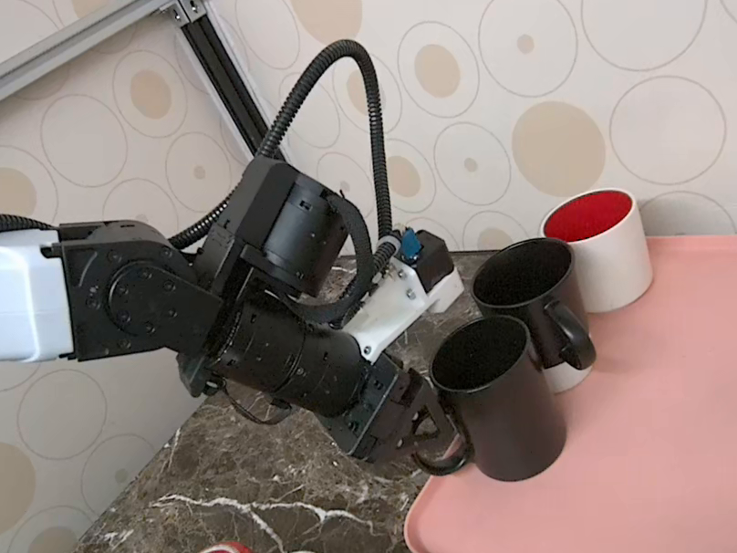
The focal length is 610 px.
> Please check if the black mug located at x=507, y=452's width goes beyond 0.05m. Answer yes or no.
yes
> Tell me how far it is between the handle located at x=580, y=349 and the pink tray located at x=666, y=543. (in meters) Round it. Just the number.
0.13
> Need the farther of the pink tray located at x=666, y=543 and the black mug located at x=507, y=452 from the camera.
black mug
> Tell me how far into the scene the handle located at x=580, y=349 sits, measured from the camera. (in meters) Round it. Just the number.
0.46
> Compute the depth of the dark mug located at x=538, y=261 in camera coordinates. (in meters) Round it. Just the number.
0.52
